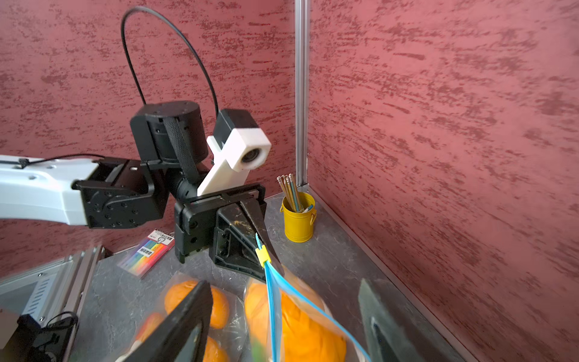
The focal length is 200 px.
Q: Does the blue zipper strip at (x=272, y=300) lie beyond 30 cm of the camera?
A: no
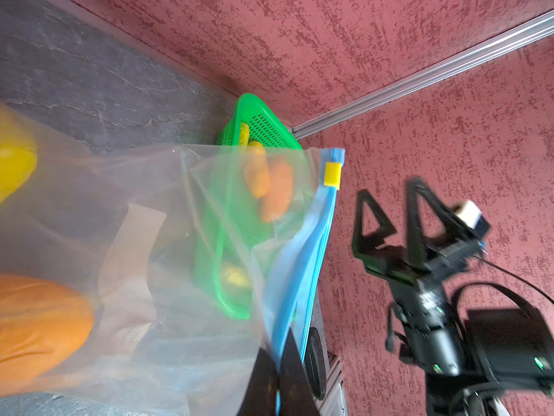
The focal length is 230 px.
Q: Does point (x=294, y=25) lie beyond 20 cm of the camera?
A: yes
